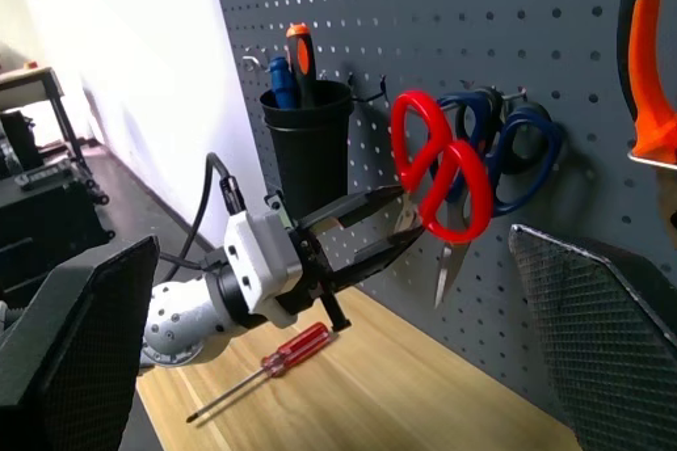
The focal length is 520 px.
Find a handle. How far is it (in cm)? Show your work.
Location: (301, 46)
Opposite edges: (297, 24), (309, 108)
Size in pixels = sqrt((309 - 297)^2 + (108 - 24)^2) = 85 px
Actual size ≈ 7.3 cm
Depth = focal length * actual size / size in pixels = 520 * 7.3 / 85 = 44.7 cm
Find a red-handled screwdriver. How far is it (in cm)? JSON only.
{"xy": [312, 340], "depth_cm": 59.3}
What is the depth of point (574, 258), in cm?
8.1
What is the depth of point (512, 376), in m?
0.477
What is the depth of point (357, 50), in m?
0.488
